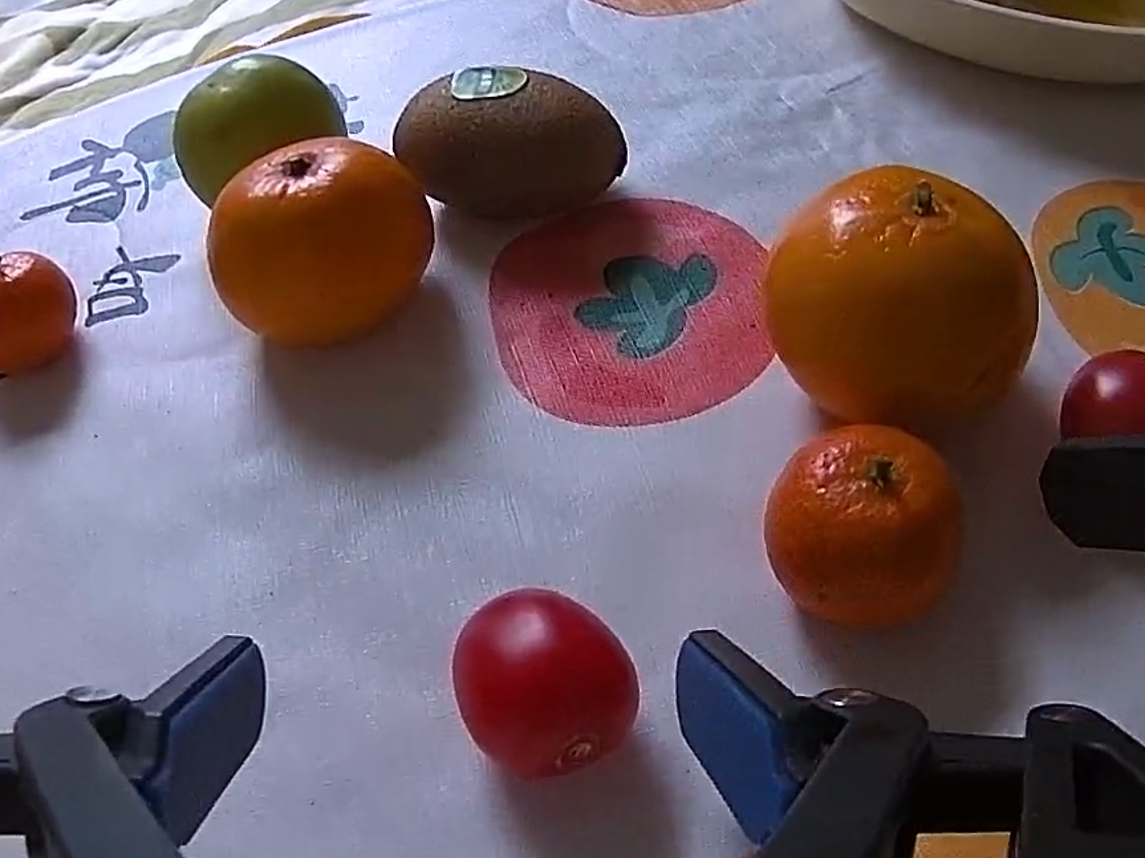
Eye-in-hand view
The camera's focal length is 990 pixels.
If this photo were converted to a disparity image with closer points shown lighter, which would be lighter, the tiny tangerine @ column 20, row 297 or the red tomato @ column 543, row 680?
the red tomato
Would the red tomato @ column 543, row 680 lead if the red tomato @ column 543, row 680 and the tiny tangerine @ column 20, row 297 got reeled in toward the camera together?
yes
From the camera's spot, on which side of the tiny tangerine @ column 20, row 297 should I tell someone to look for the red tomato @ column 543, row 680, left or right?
right
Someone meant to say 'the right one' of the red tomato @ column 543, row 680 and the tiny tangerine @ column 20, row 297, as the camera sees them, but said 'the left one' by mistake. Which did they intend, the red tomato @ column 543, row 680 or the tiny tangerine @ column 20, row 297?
the red tomato
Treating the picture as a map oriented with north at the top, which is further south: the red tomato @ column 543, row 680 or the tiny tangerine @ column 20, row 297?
the red tomato
